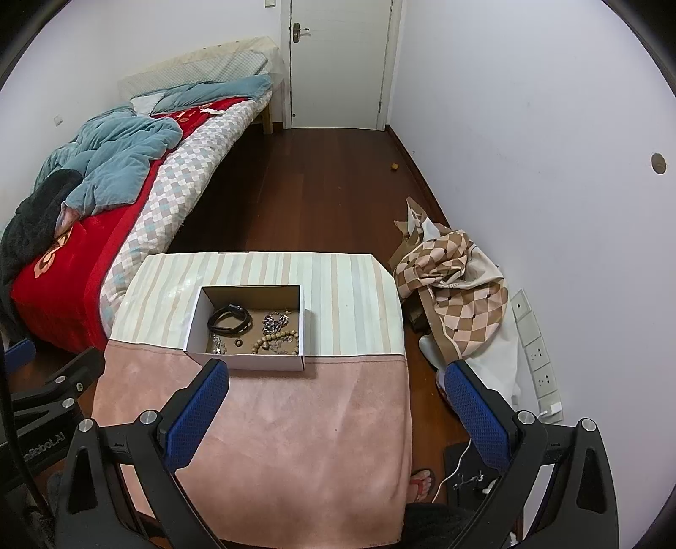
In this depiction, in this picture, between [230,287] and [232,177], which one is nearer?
[230,287]

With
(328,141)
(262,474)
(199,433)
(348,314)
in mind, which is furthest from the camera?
(328,141)

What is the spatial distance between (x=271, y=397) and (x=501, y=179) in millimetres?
960

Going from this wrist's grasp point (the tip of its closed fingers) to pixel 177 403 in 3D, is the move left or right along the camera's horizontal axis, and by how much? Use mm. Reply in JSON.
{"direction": "left", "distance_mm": 57}

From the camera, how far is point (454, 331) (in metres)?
0.715

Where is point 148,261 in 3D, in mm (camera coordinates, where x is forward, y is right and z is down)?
(508, -454, -62)

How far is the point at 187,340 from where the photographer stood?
0.337m

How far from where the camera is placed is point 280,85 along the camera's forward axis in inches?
63.60

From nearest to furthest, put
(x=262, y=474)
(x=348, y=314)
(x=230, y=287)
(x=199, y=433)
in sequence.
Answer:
(x=199, y=433) < (x=262, y=474) < (x=230, y=287) < (x=348, y=314)

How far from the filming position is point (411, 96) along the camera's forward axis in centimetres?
141.2

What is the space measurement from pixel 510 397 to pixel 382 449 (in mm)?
510

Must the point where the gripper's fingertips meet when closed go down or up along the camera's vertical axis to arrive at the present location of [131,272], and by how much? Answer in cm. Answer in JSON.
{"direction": "up", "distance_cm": 7.0}

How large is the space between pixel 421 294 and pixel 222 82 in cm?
194.9

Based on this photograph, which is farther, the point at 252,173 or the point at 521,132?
the point at 252,173

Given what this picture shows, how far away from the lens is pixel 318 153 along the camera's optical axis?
1726 millimetres

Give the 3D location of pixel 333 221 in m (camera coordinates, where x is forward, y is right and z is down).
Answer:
(1.277, -0.017, -0.328)

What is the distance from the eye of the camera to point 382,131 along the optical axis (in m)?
2.088

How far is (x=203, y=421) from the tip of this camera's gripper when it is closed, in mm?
73

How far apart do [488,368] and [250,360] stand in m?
0.671

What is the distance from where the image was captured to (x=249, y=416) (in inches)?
13.59

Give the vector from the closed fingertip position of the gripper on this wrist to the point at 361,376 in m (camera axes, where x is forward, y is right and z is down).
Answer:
(0.265, 0.039, 0.106)

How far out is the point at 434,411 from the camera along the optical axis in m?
0.752

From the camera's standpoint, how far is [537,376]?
0.578 m

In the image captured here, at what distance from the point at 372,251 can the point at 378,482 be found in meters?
0.991

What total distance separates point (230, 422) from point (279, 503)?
0.146 metres

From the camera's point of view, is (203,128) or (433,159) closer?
(203,128)

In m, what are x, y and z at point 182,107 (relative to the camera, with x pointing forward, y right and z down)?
(1.257, -1.080, -1.256)
